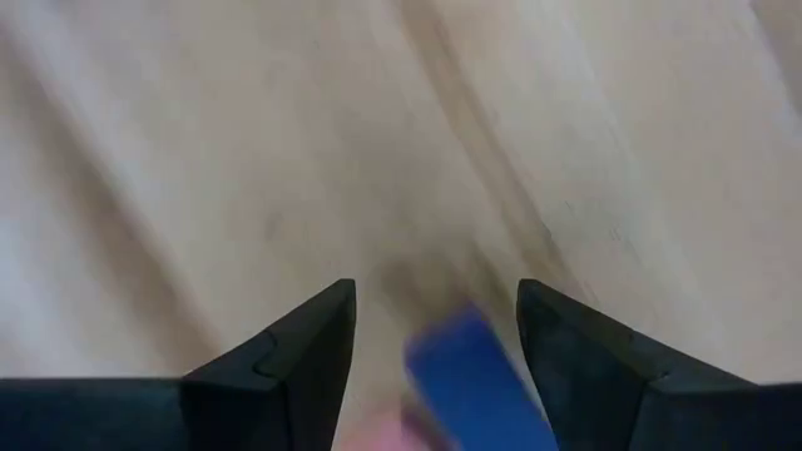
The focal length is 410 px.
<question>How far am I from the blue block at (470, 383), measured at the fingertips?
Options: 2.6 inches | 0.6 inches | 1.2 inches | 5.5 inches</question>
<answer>1.2 inches</answer>
